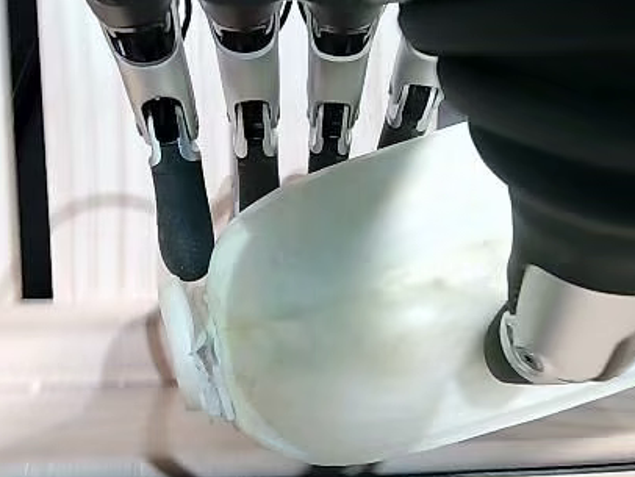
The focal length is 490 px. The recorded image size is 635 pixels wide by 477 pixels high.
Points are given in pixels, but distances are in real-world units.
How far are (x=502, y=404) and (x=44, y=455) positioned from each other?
0.10 metres

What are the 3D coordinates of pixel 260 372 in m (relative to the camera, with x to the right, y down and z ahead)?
(-0.011, 0.026, 0.093)

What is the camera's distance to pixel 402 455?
3.94 inches

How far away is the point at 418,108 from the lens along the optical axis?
0.477ft

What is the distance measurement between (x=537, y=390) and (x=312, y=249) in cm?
5.3

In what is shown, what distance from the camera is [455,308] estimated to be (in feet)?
0.29

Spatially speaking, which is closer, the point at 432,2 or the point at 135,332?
the point at 432,2

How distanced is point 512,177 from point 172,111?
89 mm

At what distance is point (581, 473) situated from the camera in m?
0.11

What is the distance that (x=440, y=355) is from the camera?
90mm

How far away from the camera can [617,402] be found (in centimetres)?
13.4

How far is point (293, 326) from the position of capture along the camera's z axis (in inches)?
3.64

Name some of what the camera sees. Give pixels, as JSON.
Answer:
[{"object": "cabbage", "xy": [377, 330]}]

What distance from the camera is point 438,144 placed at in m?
0.10

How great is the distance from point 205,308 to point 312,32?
0.247 feet

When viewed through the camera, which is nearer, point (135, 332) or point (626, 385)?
point (626, 385)

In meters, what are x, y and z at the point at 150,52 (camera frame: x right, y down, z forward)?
(-0.035, -0.039, 0.105)
